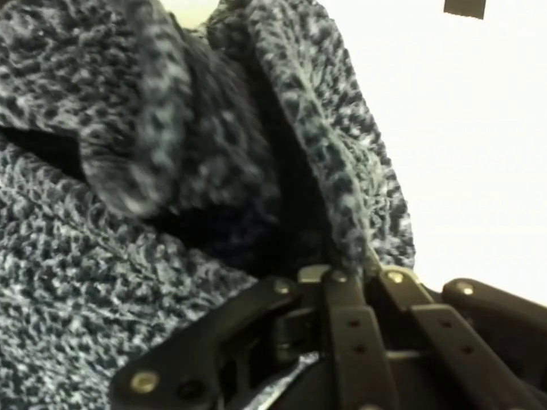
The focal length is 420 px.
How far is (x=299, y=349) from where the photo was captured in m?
0.125

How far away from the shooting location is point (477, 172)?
0.446 m

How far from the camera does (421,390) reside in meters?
0.086

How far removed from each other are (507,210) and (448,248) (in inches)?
3.24

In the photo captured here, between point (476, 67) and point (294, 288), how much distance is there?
0.399 meters

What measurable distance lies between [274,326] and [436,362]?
4.3 cm

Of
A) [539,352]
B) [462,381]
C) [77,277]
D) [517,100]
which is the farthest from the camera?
[517,100]

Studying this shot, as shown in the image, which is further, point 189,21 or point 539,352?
point 189,21

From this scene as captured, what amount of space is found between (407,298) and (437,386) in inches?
1.21

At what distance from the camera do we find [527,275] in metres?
0.490

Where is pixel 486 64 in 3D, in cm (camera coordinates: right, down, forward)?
(21.5, -14.3, 42.8)

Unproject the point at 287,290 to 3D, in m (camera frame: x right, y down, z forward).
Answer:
(0.004, 0.024, 0.118)

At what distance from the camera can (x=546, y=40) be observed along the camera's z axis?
446mm

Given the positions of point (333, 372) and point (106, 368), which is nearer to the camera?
point (333, 372)

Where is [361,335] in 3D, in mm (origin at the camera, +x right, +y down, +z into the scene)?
(19, 29, 93)

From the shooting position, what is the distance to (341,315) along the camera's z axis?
0.328ft

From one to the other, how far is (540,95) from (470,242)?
172mm

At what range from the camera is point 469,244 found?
1.507 ft

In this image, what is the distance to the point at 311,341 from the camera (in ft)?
0.410

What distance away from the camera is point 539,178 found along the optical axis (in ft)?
1.544

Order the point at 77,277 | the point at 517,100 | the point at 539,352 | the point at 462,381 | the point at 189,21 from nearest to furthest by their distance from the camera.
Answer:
the point at 462,381, the point at 539,352, the point at 77,277, the point at 189,21, the point at 517,100

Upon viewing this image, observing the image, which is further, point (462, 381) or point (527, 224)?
point (527, 224)

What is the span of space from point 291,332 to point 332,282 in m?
0.019
